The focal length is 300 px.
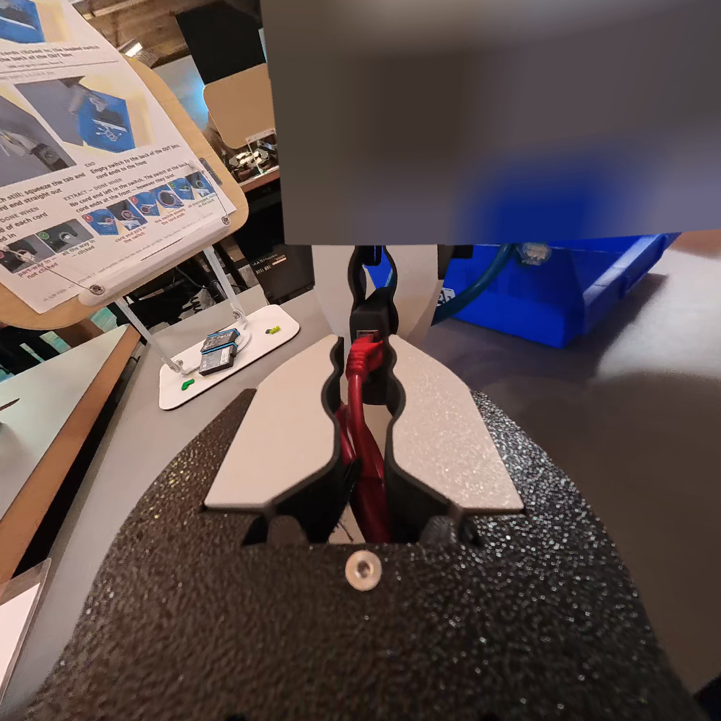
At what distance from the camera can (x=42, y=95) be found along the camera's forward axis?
32.7 centimetres

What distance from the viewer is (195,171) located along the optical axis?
17.03 inches

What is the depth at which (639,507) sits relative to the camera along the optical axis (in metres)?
0.172

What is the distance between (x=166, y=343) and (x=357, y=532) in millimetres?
577

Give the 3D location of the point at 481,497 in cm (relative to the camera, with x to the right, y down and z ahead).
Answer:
(2.6, 2.9, 6.5)

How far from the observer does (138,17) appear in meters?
3.061

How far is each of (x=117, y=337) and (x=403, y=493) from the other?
0.702 metres

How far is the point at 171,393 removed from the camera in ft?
1.439

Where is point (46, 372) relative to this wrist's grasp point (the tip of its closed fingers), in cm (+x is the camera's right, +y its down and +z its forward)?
(-58.3, 3.2, 41.8)

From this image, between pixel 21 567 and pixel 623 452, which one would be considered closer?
pixel 623 452

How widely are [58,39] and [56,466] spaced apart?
484 millimetres

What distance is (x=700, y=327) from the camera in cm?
24.8

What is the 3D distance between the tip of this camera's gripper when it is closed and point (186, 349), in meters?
0.503

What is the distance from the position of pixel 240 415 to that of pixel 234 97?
1.788 metres

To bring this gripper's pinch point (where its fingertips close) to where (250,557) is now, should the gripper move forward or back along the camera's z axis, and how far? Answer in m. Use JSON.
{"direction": "back", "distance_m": 0.093}

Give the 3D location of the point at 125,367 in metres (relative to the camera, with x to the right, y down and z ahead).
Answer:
(-0.456, 0.013, 0.588)

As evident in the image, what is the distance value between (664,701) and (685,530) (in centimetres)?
18.1

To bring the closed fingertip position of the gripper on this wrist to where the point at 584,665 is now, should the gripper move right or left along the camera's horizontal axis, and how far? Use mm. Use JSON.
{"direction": "right", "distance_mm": 30}

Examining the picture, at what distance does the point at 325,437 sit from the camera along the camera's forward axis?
0.078 m

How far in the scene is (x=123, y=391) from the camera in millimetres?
502

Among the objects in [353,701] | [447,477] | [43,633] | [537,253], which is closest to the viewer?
[353,701]

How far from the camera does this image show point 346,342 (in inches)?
6.89

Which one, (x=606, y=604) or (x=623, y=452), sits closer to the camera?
(x=606, y=604)

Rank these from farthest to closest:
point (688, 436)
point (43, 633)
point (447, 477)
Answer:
point (43, 633) > point (688, 436) > point (447, 477)

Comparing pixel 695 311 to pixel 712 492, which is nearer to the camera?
pixel 712 492

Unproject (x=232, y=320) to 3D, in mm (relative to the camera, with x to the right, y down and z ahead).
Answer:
(-251, -79, 595)

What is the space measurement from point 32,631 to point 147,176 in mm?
471
